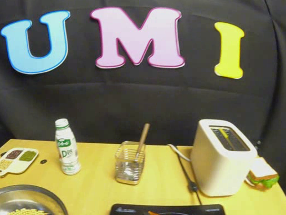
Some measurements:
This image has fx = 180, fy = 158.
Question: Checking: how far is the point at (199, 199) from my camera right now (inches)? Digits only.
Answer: 16.4

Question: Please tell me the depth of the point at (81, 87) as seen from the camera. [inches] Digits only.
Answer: 28.5

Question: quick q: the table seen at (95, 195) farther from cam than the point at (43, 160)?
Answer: no

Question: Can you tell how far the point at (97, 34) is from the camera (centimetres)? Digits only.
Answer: 66.1

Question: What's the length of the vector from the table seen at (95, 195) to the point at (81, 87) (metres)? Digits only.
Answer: 0.497

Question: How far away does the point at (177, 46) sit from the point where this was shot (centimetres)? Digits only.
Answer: 70.8

